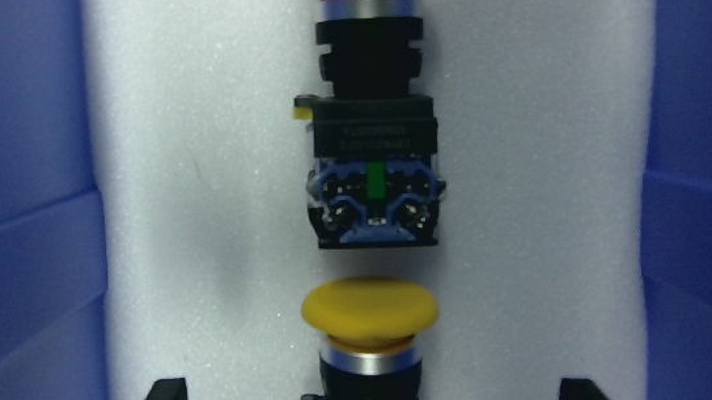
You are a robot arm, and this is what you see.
Input: Let's figure out how wide the yellow cap located at column 373, row 311 is.
1: 20 millimetres
2: 71 millimetres
3: 37 millimetres
4: 11 millimetres
Output: 3
